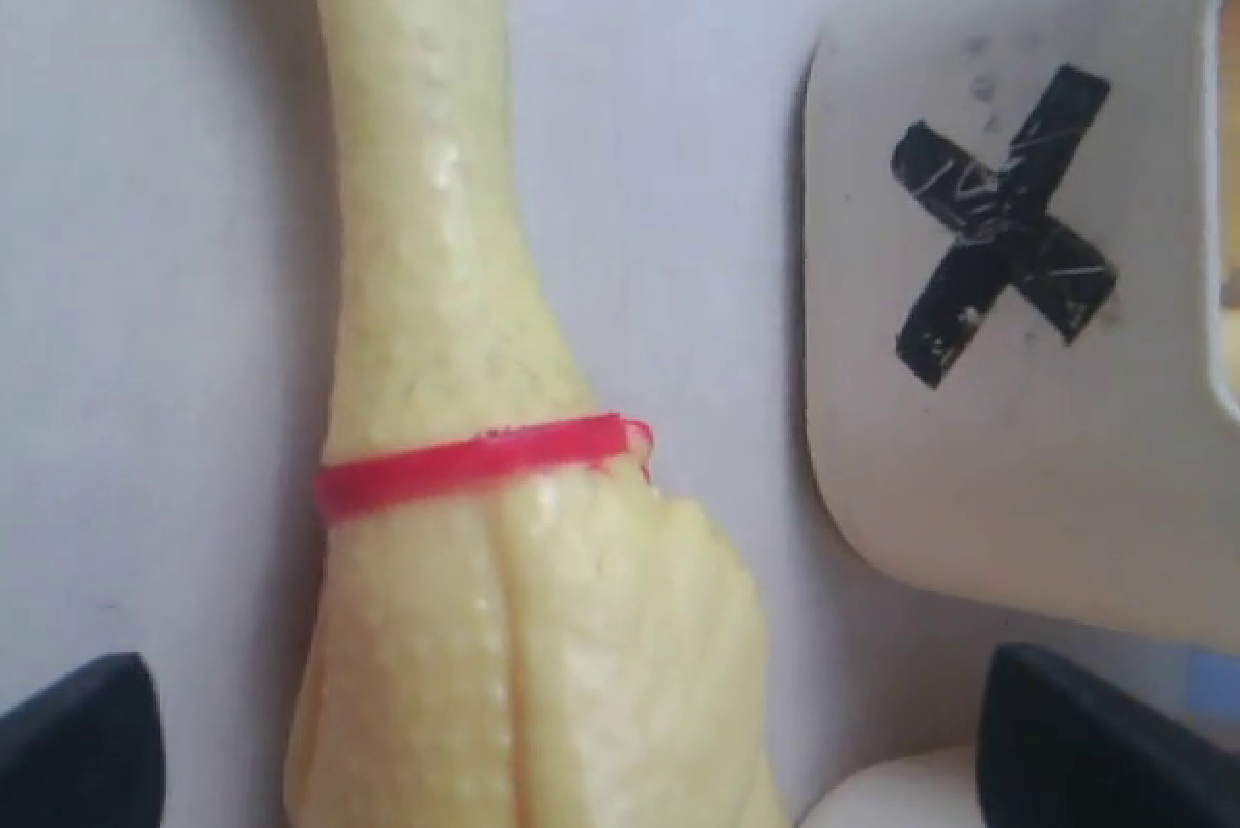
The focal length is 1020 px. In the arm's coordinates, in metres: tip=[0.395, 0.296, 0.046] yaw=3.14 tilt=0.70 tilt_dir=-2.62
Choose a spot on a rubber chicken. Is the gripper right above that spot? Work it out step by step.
Rubber chicken: at (531, 802)
Where the gripper would land: (568, 718)
Offset right in the image ≈ -0.007 m
Offset up in the image ≈ -0.007 m
Image right, in the arm's axes = (cos(yaw), sin(yaw)) = (cos(3.14), sin(3.14)) = (-1.000, 0.002)
Image up, in the arm's axes = (-sin(yaw), cos(yaw)) = (-0.002, -1.000)
Move = offset right * image right + offset up * image up = -0.007 * (-1.000, 0.002) + (-0.007) * (-0.002, -1.000) = (0.007, 0.007) m
New position = tip + move = (0.395, 0.296) + (0.007, 0.007) = (0.402, 0.303) m
Length of the move = sqrt(0.007^2 + 0.007^2) = 0.010 m
Lined up (within 0.02 m)? 0.010 < 0.02, so yes
